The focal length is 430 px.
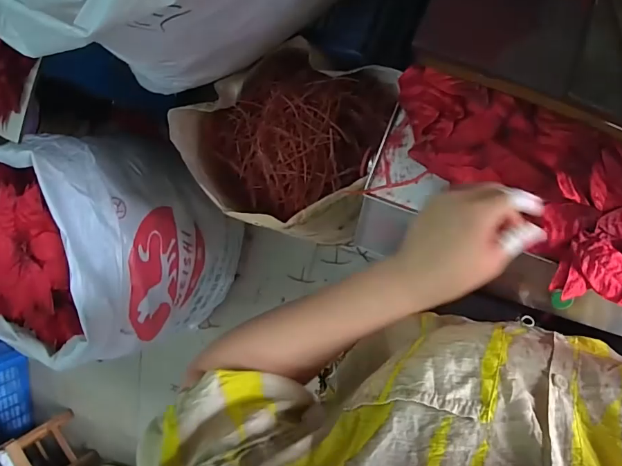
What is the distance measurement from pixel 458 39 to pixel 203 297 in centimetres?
92.8

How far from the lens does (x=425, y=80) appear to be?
1.406 ft

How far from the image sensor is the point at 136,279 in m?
0.735

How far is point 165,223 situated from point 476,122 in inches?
25.38

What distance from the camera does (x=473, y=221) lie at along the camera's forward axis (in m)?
0.319

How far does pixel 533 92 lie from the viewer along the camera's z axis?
30.9 centimetres

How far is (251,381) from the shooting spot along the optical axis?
0.308m

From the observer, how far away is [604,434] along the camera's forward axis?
20.2cm

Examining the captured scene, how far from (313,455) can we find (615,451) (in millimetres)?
186

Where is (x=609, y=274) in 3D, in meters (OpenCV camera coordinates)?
(0.307, 0.047, 0.361)

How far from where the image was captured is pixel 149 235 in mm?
782

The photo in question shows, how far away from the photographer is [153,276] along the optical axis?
787 millimetres

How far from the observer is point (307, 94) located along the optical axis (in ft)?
2.013

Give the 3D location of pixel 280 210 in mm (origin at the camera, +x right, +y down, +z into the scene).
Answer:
(-46, -32, 626)

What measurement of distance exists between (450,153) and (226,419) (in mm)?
332

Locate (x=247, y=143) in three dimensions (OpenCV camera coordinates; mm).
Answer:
(-107, -138, 669)

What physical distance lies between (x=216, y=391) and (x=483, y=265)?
0.232 meters
